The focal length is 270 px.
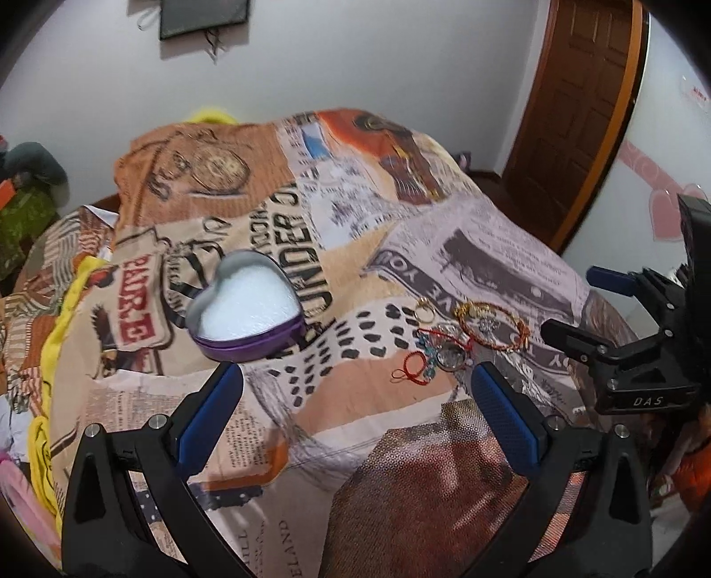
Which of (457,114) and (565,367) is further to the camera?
(457,114)

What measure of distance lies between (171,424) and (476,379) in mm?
115

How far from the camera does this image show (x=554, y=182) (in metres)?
1.401

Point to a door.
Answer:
[577, 111]

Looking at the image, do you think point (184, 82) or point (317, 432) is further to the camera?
point (184, 82)

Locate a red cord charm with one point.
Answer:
(411,367)

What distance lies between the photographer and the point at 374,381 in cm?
16.2

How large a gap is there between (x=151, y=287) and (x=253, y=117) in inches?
48.08

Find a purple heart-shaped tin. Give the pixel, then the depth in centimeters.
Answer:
(249, 307), 21.6 centimeters

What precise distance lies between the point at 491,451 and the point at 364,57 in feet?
5.034

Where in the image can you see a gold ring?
[424,309]

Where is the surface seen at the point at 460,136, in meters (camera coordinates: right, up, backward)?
(0.721, 1.042, -1.598)

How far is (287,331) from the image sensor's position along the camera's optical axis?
20.6 centimetres

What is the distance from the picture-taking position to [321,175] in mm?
402

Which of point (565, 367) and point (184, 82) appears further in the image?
point (184, 82)

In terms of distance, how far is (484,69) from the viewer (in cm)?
120.8

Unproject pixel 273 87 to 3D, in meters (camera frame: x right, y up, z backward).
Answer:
(-0.397, 0.939, -0.999)

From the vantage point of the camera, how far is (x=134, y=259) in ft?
0.805

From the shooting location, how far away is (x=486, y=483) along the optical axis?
4.10 inches

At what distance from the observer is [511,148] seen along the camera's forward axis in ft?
5.554

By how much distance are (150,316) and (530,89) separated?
92.11 inches

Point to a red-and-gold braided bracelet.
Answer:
[493, 323]
